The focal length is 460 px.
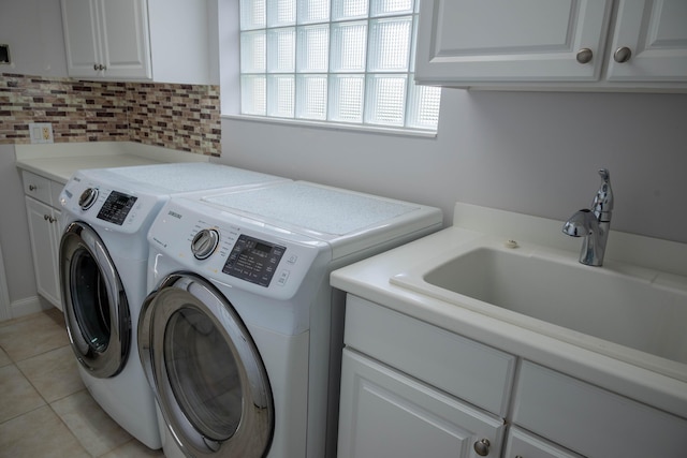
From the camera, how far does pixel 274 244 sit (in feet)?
3.74

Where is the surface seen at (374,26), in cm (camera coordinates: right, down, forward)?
(12, -80, 179)

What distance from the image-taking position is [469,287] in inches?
52.9

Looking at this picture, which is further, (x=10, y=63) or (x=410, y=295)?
(x=10, y=63)

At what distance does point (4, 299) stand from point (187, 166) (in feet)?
4.83

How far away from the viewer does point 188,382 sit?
1.49 m

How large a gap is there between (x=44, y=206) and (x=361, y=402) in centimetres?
213

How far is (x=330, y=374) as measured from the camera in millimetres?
1257

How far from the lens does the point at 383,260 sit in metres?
1.22

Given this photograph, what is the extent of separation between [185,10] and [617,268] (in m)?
2.11

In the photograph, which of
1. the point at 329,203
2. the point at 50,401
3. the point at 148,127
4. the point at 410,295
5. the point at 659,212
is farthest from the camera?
the point at 148,127

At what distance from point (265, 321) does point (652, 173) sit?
1.08 metres

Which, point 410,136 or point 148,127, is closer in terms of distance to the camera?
point 410,136

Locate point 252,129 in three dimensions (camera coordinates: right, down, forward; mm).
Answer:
(-443, -488, 2225)

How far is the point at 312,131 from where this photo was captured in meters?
1.97

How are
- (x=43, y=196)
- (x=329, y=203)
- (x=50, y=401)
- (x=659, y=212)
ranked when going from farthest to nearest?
(x=43, y=196)
(x=50, y=401)
(x=329, y=203)
(x=659, y=212)

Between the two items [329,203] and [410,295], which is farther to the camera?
[329,203]

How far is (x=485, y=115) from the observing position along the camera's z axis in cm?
147

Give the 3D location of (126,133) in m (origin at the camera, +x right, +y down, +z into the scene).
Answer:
(-1.44, -0.63, 3.02)

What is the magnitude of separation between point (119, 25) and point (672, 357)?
253 centimetres

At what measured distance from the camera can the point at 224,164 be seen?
240 centimetres

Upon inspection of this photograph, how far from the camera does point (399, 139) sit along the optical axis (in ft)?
5.56

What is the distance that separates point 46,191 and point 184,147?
73cm
